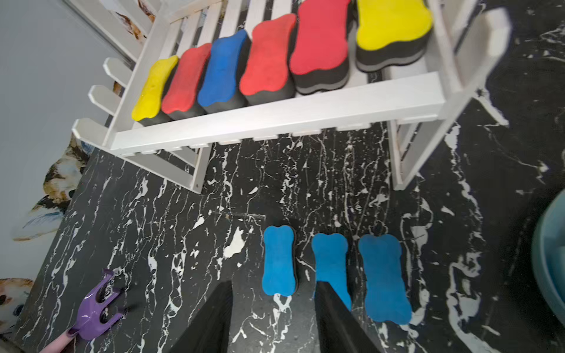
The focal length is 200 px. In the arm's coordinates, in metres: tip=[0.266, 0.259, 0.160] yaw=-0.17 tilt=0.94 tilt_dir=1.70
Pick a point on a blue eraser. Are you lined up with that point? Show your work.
Blue eraser: at (387, 305)
Spot straight below the gripper: (320, 282)
Gap right in the picture: about 0.059 m
Gap up in the picture: about -0.016 m
Picture right, in the arm's axes = (cos(yaw), sin(yaw)) = (cos(-0.17), sin(-0.17)) = (0.986, -0.169)
Picture up, in the arm's axes = (-sin(yaw), cos(yaw)) = (0.169, 0.986)
Move = gap right * picture right + gap up * picture up = 0.059 * (0.986, -0.169) + (-0.016) * (0.169, 0.986) = (0.055, -0.026) m
Target = tip + move = (0.266, 0.259) + (0.055, -0.026) = (0.321, 0.233) m
Length of the move = sqrt(0.055^2 + (-0.026)^2) = 0.061 m
Lined up (within 0.02 m)? 0.061 >= 0.02, so no
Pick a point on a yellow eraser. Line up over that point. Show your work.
Yellow eraser: at (148, 107)
Spot straight below the gripper: (320, 282)
Gap right in the picture: about -0.122 m
Gap up in the picture: about 0.137 m
Picture right, in the arm's axes = (cos(yaw), sin(yaw)) = (cos(-0.17), sin(-0.17)) = (0.986, -0.169)
Picture up, in the arm's axes = (-sin(yaw), cos(yaw)) = (0.169, 0.986)
Move = gap right * picture right + gap up * picture up = -0.122 * (0.986, -0.169) + 0.137 * (0.169, 0.986) = (-0.097, 0.156) m
Target = tip + move = (0.266, 0.259) + (-0.097, 0.156) = (0.169, 0.415) m
Length of the move = sqrt((-0.097)^2 + 0.156^2) = 0.184 m
Lined up already (within 0.02 m)? 0.184 >= 0.02, so no
